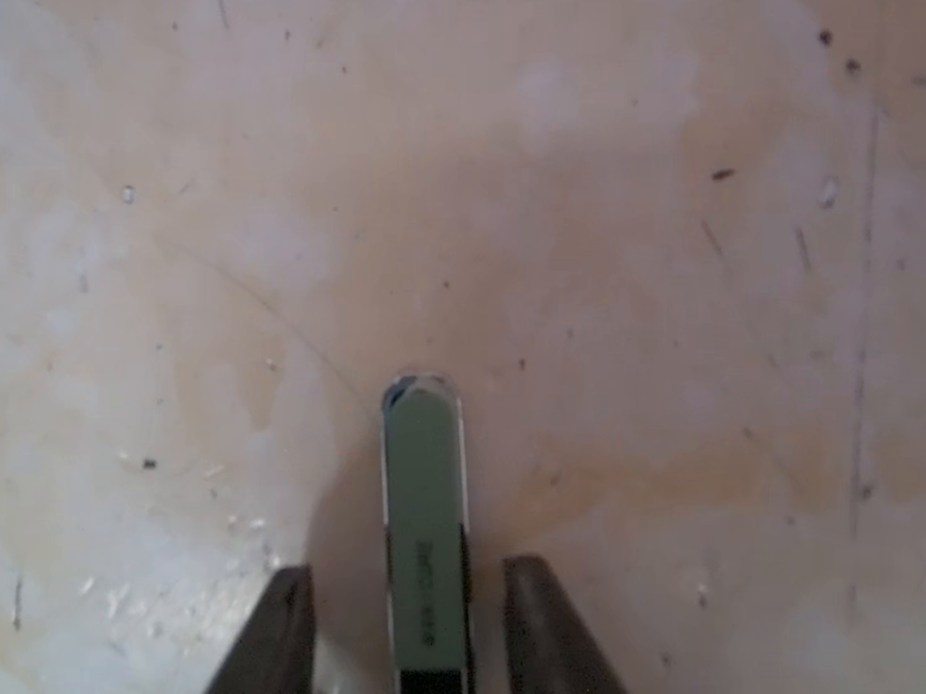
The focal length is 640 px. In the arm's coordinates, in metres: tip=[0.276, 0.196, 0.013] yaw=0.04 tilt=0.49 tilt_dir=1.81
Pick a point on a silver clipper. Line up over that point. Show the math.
Silver clipper: at (426, 582)
Spot straight below the gripper: (404, 608)
Gap right in the image ≈ 0.003 m
Gap up in the image ≈ 0.005 m
Image right, in the arm's axes = (cos(yaw), sin(yaw)) = (cos(0.04), sin(0.04)) = (0.999, 0.040)
Image up, in the arm's axes = (-sin(yaw), cos(yaw)) = (-0.040, 0.999)
Move = gap right × image right + gap up × image up = 0.003 × (0.999, 0.040) + 0.005 × (-0.040, 0.999) = (0.003, 0.005) m
Target = tip + move = (0.276, 0.196) + (0.003, 0.005) = (0.279, 0.201) m
Distance to move = √(0.003² + 0.005²) = 0.006 m
Lined up before moving (within 0.02 m)? 0.006 < 0.02, so yes
